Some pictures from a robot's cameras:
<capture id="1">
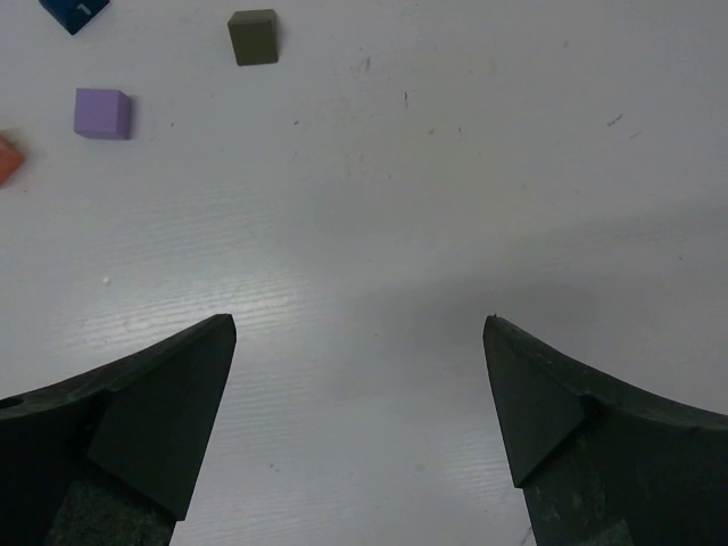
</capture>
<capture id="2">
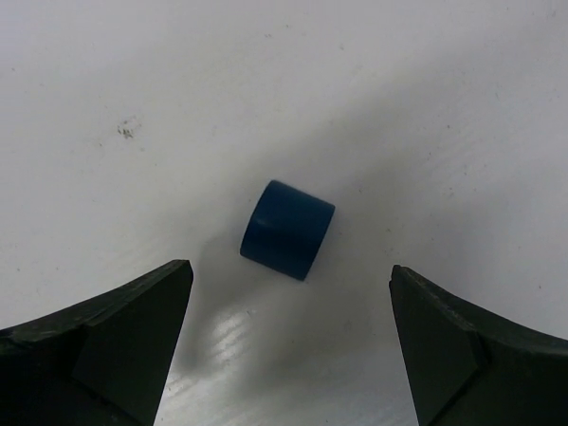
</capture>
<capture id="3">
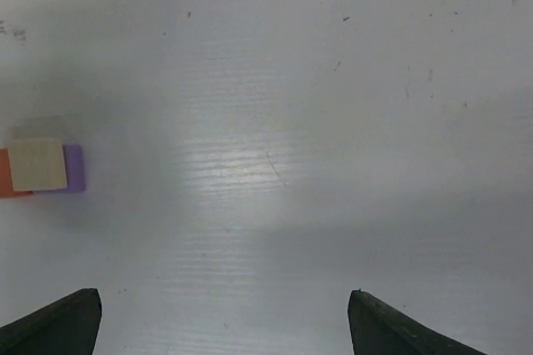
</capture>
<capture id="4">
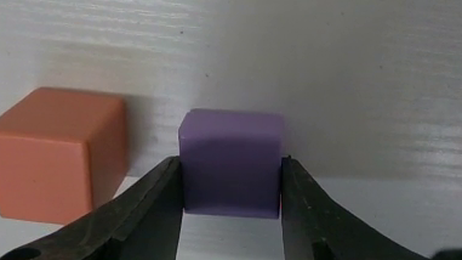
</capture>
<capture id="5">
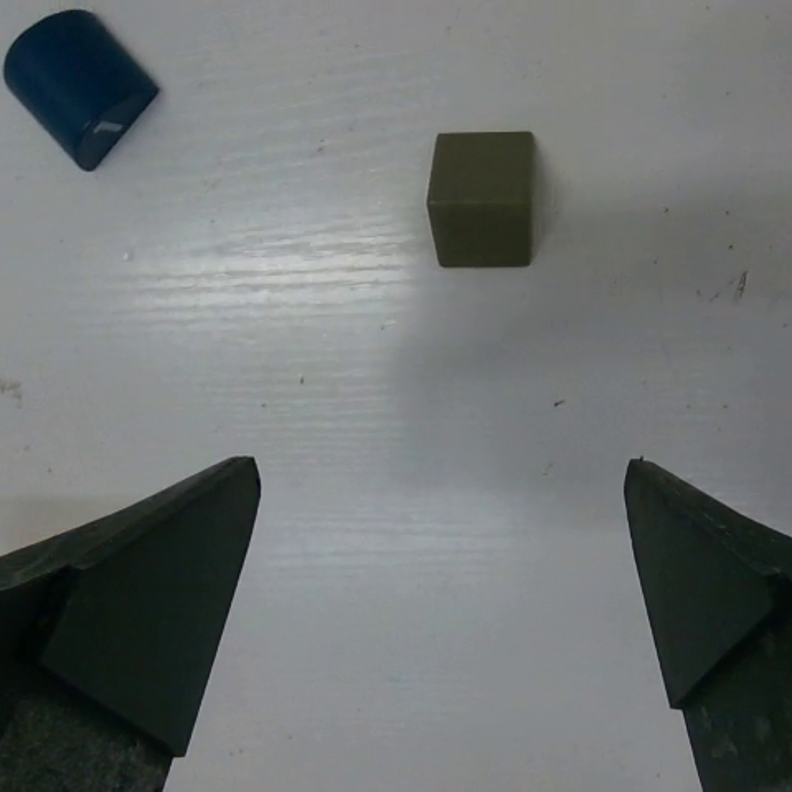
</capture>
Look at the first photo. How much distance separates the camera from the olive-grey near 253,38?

I'd estimate 301 mm.

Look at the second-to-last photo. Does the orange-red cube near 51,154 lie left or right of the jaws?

My answer: left.

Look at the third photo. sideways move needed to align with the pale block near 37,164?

112 mm left.

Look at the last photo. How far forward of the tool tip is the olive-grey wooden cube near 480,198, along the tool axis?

Estimated 72 mm.

